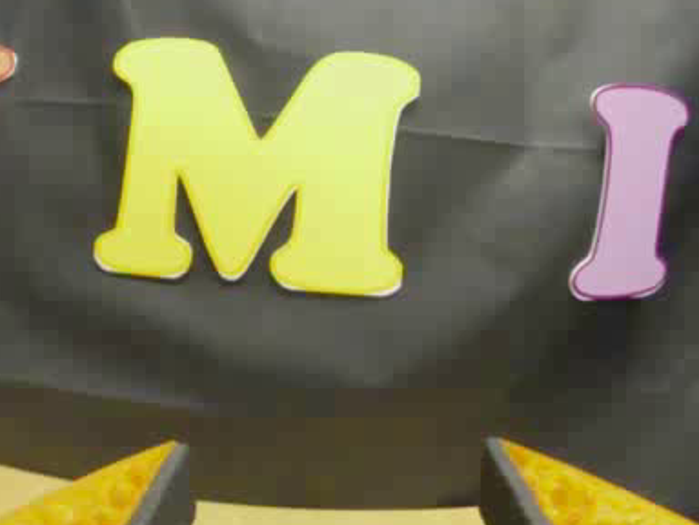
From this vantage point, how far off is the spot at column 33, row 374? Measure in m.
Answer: About 0.597 m
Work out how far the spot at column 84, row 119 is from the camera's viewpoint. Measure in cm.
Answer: About 58.8 cm
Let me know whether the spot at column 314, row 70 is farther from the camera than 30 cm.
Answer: Yes
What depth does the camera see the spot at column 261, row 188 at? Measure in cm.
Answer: About 60.8 cm
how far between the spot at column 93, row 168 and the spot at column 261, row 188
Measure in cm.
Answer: About 19.2 cm
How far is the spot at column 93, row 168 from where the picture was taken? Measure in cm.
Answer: About 59.4 cm
